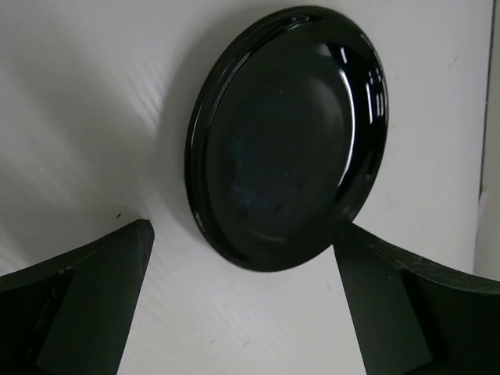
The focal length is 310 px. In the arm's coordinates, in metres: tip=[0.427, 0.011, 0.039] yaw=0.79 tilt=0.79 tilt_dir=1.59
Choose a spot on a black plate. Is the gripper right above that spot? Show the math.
Black plate: at (287, 134)
Going straight down, the gripper lands at: (223, 214)
Offset right in the picture ≈ 0.045 m
Offset up in the picture ≈ 0.037 m
Picture right, in the arm's axes = (cos(yaw), sin(yaw)) = (cos(0.79), sin(0.79)) = (0.704, 0.710)
Picture up, in the arm's axes = (-sin(yaw), cos(yaw)) = (-0.710, 0.704)
Move = offset right × picture right + offset up × picture up = 0.045 × (0.704, 0.710) + 0.037 × (-0.710, 0.704) = (0.005, 0.058) m
Target = tip + move = (0.427, 0.011) + (0.005, 0.058) = (0.432, 0.069) m
Length of the move = √(0.005² + 0.058²) = 0.058 m
Lined up (within 0.02 m)? 0.058 ≥ 0.02, so no
